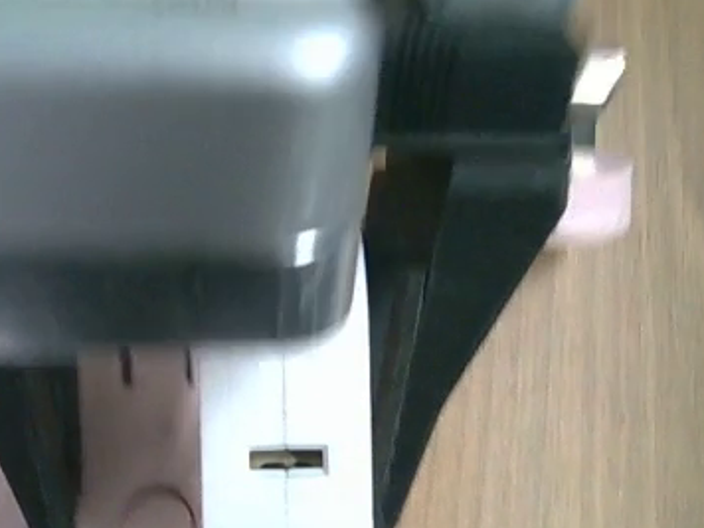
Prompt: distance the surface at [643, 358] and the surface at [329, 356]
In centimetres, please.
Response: around 15.8 cm

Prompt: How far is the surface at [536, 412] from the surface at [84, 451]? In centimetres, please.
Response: around 11.4 cm

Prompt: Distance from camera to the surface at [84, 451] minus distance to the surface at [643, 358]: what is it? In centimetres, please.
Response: around -5.8 cm

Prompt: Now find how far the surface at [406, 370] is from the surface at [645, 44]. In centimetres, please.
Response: around 15.4 cm

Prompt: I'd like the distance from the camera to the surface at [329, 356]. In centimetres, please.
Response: around 7.6 cm

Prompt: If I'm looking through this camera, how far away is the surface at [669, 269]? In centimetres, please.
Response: around 21.9 cm

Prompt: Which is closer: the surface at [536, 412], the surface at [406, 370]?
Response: the surface at [406, 370]

